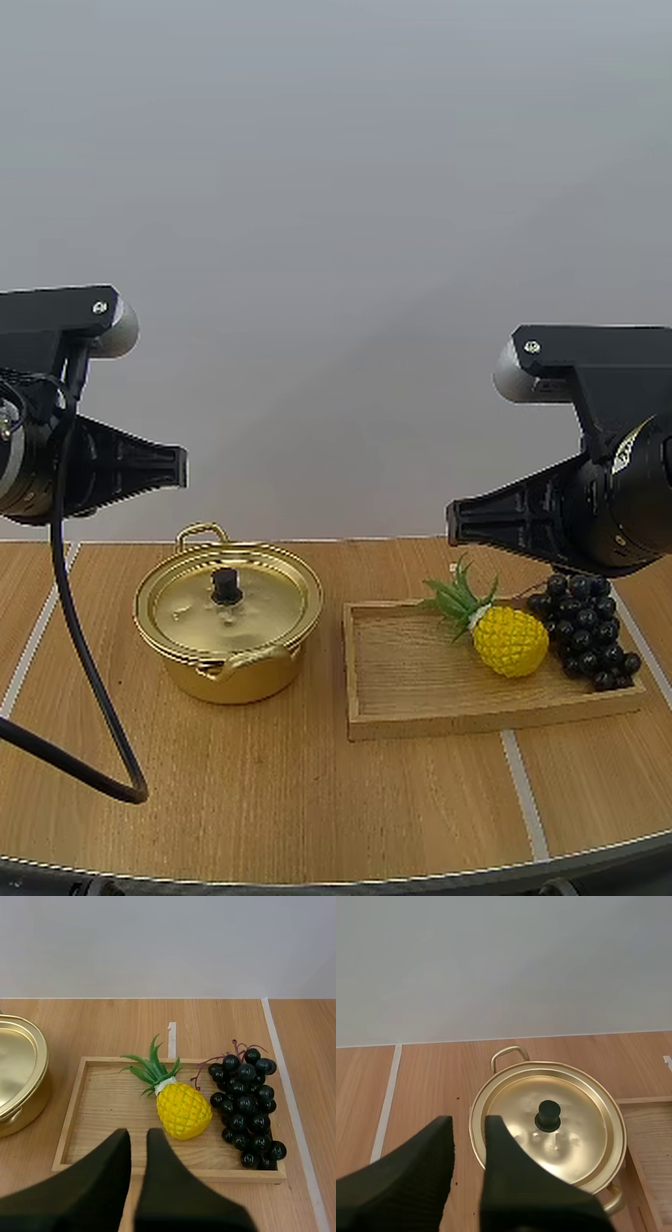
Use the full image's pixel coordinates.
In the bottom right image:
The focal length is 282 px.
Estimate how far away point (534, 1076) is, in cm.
35.4
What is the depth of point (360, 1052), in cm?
48.2
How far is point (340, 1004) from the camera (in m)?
0.418
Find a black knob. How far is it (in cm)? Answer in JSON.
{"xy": [547, 1117], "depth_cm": 28.4}
